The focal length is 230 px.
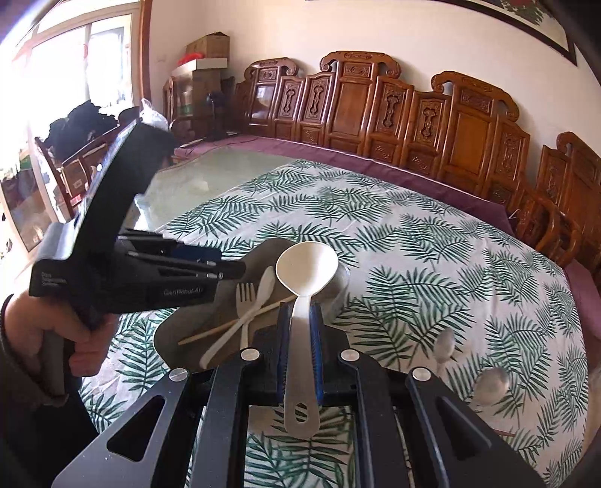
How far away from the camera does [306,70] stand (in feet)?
4.001

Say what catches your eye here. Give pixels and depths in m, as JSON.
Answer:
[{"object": "big white ladle", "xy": [306, 271], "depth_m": 0.193}, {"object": "grey tray", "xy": [176, 330], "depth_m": 0.210}]

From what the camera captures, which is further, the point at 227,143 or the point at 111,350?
the point at 227,143

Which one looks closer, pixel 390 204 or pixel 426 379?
pixel 426 379

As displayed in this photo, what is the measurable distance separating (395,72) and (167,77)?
1849mm

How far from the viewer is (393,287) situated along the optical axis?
312 mm

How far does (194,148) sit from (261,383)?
1583 mm

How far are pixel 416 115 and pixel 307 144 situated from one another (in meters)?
0.694

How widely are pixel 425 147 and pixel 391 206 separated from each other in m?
0.809

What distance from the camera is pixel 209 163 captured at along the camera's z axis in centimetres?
72.8

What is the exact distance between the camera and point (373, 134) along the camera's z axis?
3.744ft

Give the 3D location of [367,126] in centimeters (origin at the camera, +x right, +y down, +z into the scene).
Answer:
(39.1, -72.6, 114.4)

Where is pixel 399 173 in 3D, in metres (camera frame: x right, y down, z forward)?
(0.485, -0.383, 0.996)

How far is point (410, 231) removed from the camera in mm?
427

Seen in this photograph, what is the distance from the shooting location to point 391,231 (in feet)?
1.394

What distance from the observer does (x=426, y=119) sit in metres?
0.942

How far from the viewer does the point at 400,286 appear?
1.026ft
